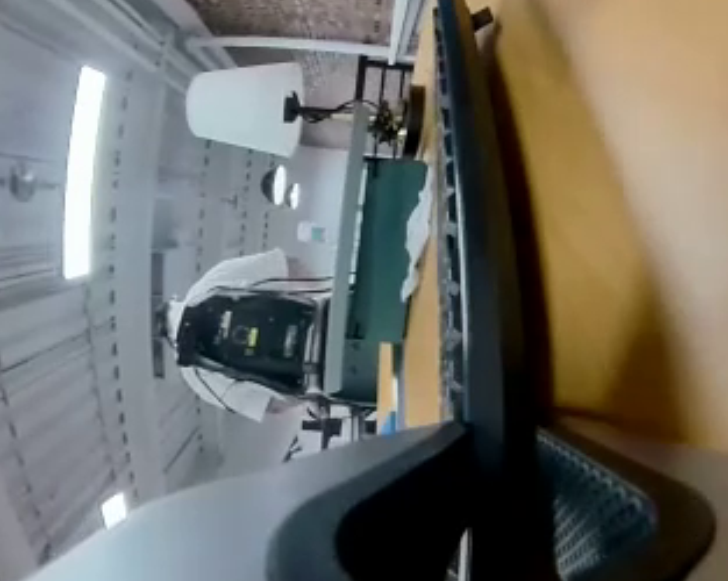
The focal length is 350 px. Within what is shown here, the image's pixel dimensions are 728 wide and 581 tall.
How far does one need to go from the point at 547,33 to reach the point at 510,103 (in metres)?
0.05

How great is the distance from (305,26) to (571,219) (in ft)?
10.78

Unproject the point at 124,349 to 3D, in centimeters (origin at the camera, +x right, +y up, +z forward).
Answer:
(-193.3, -51.3, 254.3)

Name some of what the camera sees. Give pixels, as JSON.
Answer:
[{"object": "keyboard", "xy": [461, 245]}]

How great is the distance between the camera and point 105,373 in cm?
241.1

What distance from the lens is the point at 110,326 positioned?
243.7 cm

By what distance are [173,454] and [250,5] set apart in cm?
436.0

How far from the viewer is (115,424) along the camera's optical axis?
99.19 inches

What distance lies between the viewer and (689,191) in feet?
0.23

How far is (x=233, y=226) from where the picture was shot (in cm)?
360.8

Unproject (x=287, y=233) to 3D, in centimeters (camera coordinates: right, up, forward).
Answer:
(-82.9, 60.9, 369.7)

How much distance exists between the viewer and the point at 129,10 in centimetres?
180.8

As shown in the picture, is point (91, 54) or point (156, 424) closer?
point (91, 54)

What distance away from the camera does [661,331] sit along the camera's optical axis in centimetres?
7.9

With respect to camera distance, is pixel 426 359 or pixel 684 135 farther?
pixel 426 359

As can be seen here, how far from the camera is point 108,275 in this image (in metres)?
2.35

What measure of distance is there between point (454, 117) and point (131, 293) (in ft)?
9.95

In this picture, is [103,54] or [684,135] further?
[103,54]
